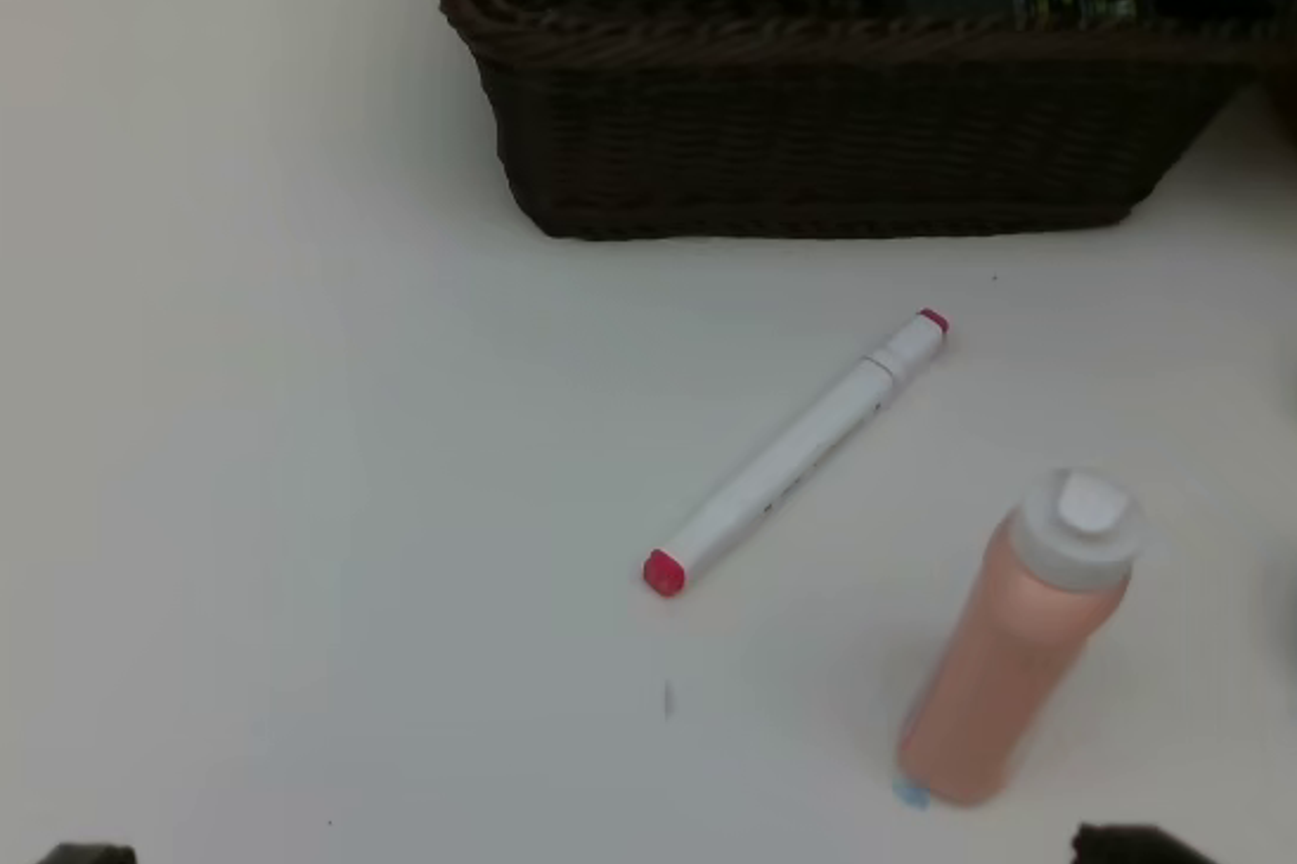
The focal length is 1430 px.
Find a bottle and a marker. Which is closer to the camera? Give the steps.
Bottle: pixel (1011, 656), depth ≈ 35.0 cm
Marker: pixel (803, 450), depth ≈ 46.3 cm
Depths: 35.0 < 46.3
Closer to the camera: bottle
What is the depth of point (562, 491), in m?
0.457
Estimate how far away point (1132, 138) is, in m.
0.489
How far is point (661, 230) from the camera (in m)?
0.510
